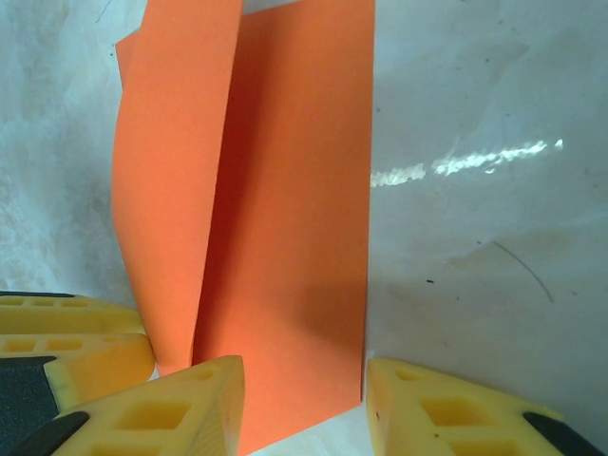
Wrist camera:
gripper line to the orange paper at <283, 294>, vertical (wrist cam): Up by 1.2 centimetres.
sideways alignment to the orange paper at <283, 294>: Left by 0.6 centimetres.
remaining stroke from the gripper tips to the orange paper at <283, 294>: 1.7 centimetres.
